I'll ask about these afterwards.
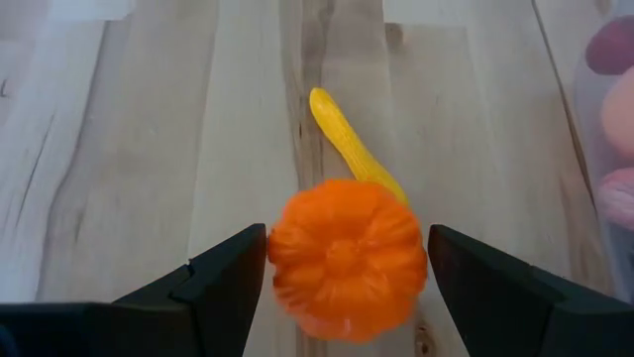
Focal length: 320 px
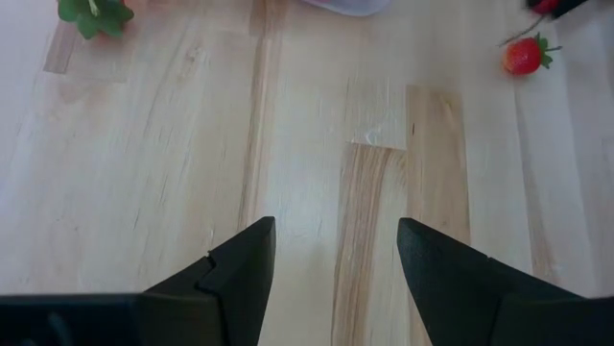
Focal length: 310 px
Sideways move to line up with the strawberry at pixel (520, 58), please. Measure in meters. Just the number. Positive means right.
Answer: 0.14
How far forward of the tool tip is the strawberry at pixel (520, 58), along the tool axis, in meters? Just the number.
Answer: 0.15
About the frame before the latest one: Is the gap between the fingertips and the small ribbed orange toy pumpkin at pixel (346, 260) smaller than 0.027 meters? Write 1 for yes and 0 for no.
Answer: 1
